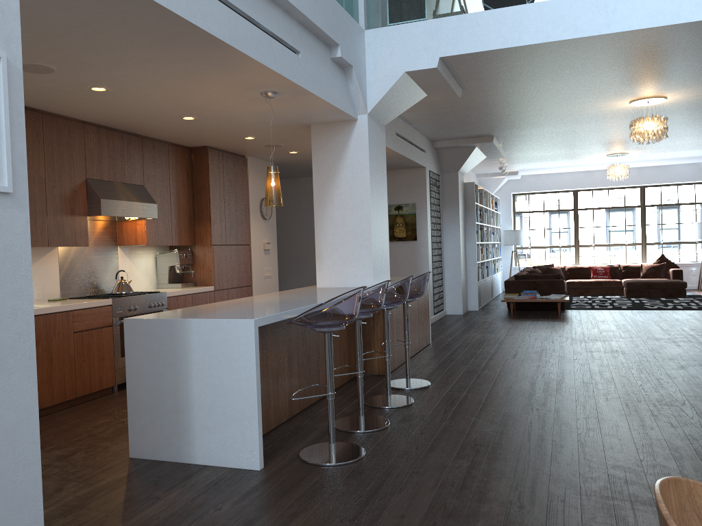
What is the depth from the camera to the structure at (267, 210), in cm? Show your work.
Edge pixels: (264, 197), (264, 220)
Physical size across the view ≈ 31.0 cm
Size in the image = 220 − 197 = 23 px
Focal length ≈ 610 px
Depth = focal length × physical size ÷ size in the image = 610 × 31.0 ÷ 23 = 822.2 cm
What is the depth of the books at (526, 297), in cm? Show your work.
Edge pixels: (513, 297), (536, 297)
Physical size across the view ≈ 39.6 cm
Size in the image = 536 − 513 = 23 px
Depth = focal length × physical size ÷ size in the image = 610 × 39.6 ÷ 23 = 1050.3 cm
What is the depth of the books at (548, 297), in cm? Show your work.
Edge pixels: (537, 296), (563, 296)
Physical size across the view ≈ 44.4 cm
Size in the image = 563 − 537 = 26 px
Depth = focal length × physical size ÷ size in the image = 610 × 44.4 ÷ 26 = 1041.7 cm
